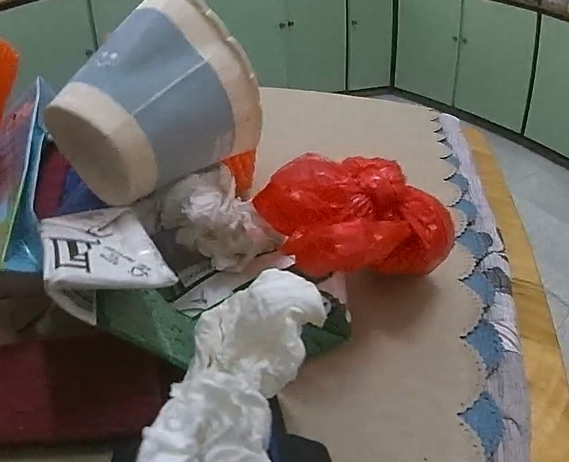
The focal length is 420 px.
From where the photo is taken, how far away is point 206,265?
0.19m

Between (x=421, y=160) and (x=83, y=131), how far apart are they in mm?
254

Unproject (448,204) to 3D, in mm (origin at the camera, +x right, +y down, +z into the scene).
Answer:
(106, -20, 257)

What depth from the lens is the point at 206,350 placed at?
108mm

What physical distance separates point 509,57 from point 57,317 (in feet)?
7.63

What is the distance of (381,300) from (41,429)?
0.485 ft

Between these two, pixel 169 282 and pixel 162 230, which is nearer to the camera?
pixel 169 282

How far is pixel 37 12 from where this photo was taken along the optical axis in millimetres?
1213

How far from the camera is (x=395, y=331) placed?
168 mm

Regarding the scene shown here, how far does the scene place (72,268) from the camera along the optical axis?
0.327ft

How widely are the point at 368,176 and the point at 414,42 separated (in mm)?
2520

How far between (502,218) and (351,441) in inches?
8.69

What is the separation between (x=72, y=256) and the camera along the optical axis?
105mm

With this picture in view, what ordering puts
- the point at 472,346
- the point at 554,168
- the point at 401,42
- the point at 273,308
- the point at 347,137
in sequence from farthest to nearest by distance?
the point at 401,42
the point at 554,168
the point at 347,137
the point at 472,346
the point at 273,308

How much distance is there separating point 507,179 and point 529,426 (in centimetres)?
170.6

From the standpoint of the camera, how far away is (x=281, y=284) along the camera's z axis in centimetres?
11.4

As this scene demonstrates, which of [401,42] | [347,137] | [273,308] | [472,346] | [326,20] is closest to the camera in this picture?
[273,308]

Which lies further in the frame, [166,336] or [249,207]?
[249,207]

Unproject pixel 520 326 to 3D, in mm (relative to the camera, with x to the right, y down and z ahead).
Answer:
(124, 43, 189)

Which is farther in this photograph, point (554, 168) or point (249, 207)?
point (554, 168)

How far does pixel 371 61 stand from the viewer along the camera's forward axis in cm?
235.6

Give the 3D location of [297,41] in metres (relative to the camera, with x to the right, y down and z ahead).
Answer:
(0.093, -0.964, 1.977)

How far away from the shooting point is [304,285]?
11.5cm
